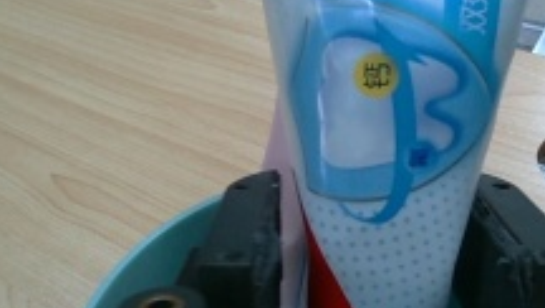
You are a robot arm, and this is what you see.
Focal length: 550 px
Depth to the spot at pixel column 384, row 59, please.
a. 4.4 inches
b. 2.4 inches
c. 1.3 inches

b

Depth check: is the spot at pixel column 493, row 49 in front of the spot at pixel column 8, row 183 from the camera's point of view?
a. No
b. Yes

b

Please verify whether the lens is less than 2 inches from the spot at pixel column 407, row 87.
a. No
b. Yes

a

Compare the toothpaste tube at column 392, row 135 with the spot at pixel column 523, row 162: which one is closer to the camera?
a. the spot at pixel column 523, row 162
b. the toothpaste tube at column 392, row 135

b

Tell me the distance from the viewpoint to the spot at pixel column 319, row 92.
a. 3.6 inches
b. 2.5 inches

b

